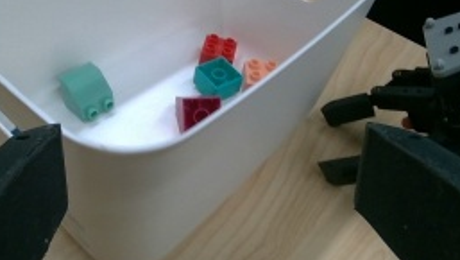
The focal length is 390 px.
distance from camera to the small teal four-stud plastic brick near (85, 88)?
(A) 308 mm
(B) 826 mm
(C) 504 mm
A
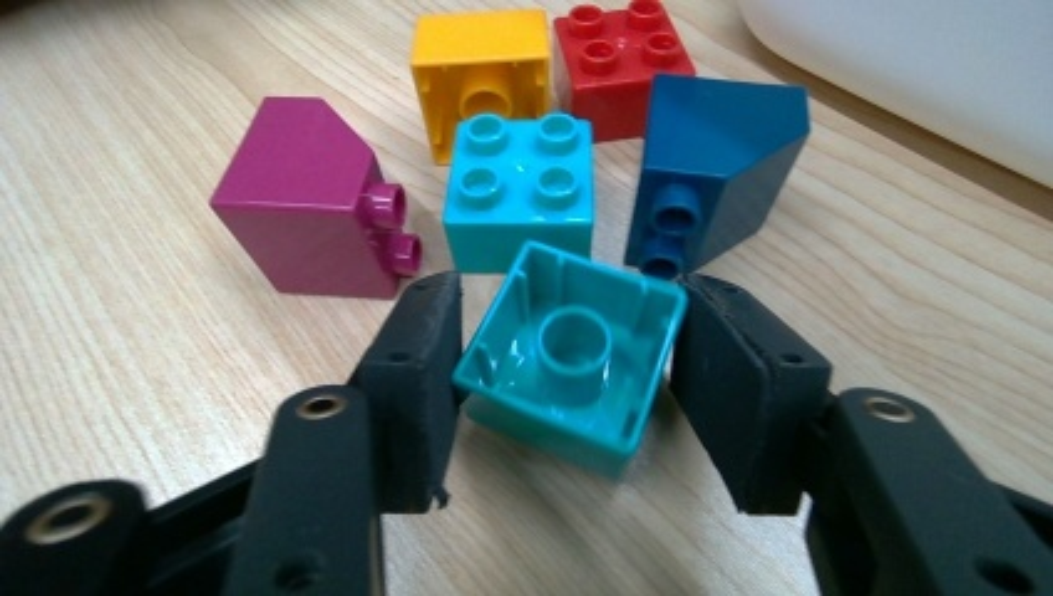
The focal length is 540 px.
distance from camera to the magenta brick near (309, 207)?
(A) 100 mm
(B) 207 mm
A
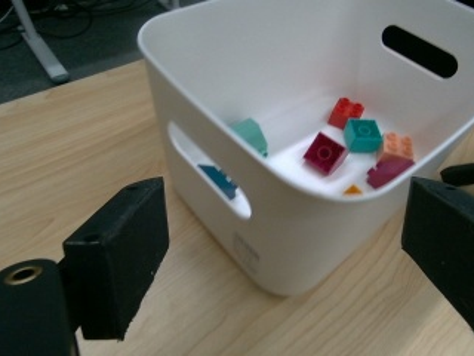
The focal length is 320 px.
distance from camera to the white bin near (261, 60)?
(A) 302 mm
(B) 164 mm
A
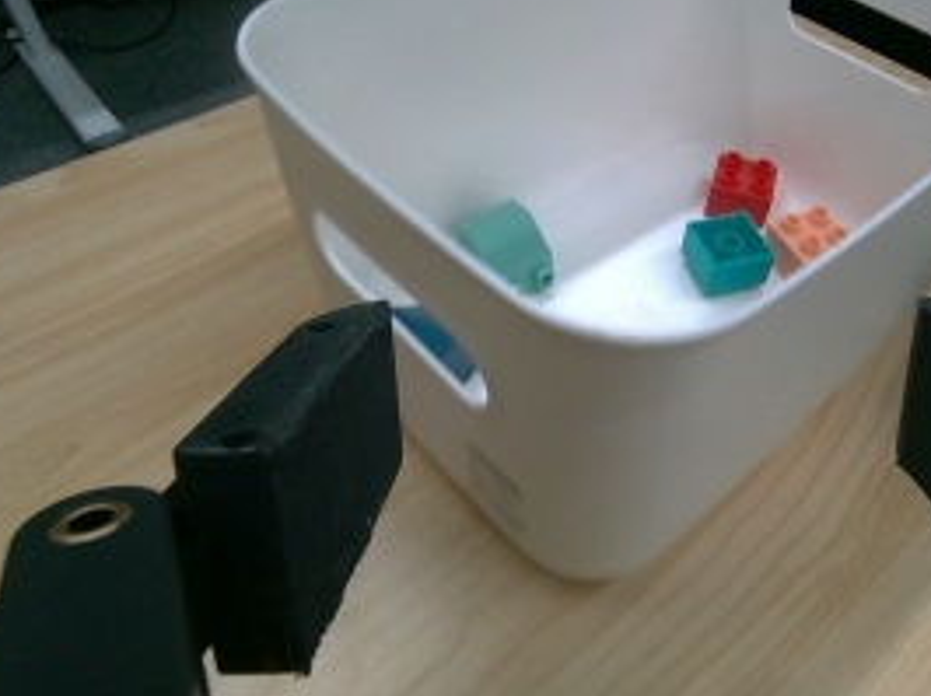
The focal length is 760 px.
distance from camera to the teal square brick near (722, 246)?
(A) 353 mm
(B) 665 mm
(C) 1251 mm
A
